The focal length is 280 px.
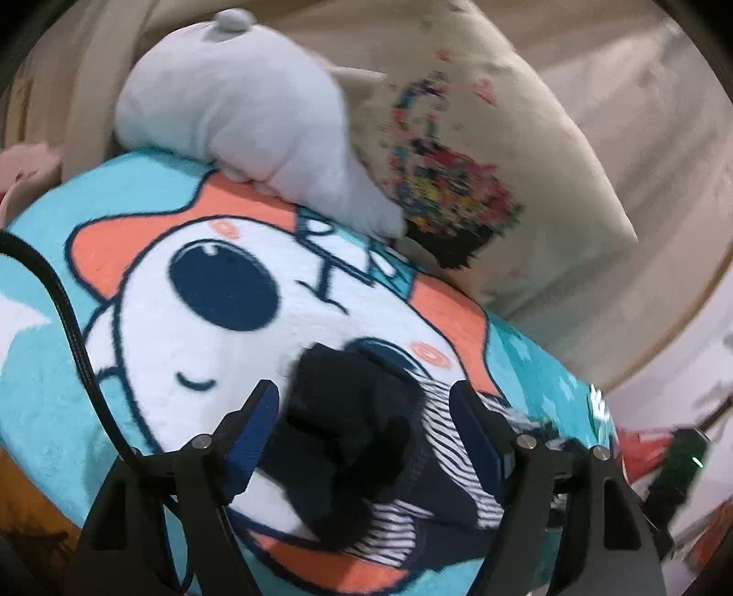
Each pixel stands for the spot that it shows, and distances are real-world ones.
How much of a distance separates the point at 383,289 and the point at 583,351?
0.493 m

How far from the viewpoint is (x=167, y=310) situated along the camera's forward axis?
0.536 ft

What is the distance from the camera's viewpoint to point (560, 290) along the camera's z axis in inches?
15.91

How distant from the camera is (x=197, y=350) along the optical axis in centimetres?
16.0

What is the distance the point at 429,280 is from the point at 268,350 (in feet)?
0.809

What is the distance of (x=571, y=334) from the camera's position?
44.6 cm

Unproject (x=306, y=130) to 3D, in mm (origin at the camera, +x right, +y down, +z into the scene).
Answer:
(-59, -181, 244)

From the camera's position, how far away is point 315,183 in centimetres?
28.9

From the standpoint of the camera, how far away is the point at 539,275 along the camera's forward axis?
0.336 meters

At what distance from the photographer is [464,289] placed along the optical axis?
0.386 metres

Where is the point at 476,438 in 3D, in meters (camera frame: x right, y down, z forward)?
(0.038, 0.044, 0.082)

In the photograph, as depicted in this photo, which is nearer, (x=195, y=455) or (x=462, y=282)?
(x=195, y=455)

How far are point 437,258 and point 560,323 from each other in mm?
290

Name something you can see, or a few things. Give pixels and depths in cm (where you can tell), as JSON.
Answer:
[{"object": "pants", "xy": [367, 440]}, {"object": "beige floral pillow", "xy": [467, 161], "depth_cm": 24.1}, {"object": "cartoon blanket", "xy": [151, 321], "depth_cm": 15.1}, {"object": "white plush toy", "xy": [248, 115], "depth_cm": 22.0}]

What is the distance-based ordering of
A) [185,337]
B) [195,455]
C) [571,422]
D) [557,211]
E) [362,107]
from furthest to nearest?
[571,422] → [362,107] → [557,211] → [185,337] → [195,455]

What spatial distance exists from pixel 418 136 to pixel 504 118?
0.297ft

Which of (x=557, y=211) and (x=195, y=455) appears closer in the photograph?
(x=195, y=455)

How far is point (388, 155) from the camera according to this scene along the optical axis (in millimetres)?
281
